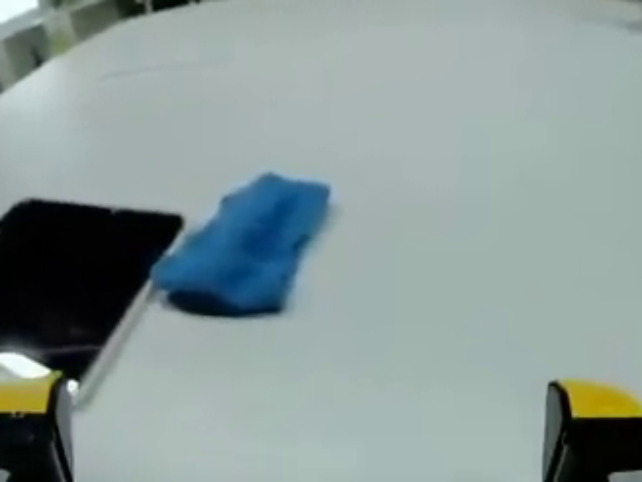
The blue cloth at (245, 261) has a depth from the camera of 9 inches.
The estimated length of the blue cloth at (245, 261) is 5 inches.
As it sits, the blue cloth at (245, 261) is 1 inch tall.
